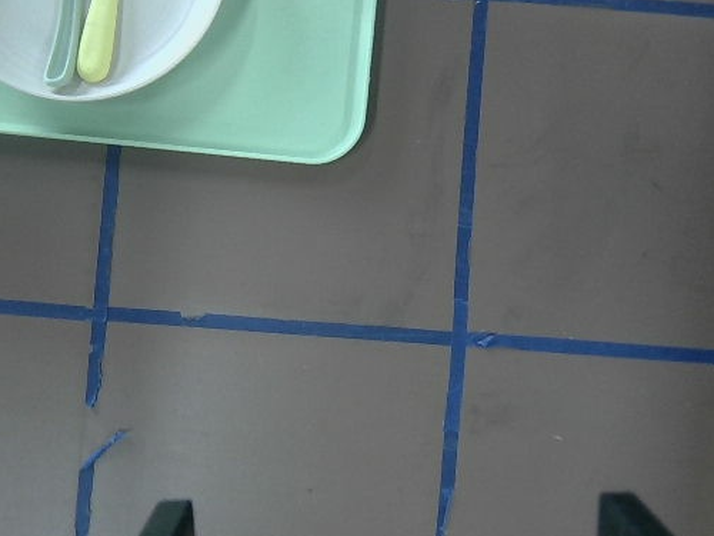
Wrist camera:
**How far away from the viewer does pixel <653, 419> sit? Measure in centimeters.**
Close to 45.6 cm.

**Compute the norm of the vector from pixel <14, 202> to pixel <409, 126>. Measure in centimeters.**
27.2 cm or so.

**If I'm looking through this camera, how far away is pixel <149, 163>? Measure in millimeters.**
Maybe 448 mm.

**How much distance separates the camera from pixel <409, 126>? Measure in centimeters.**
Maybe 45.5 cm.

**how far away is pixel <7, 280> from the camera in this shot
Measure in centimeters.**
Approximately 44.2 cm.

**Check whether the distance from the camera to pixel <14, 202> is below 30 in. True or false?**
true

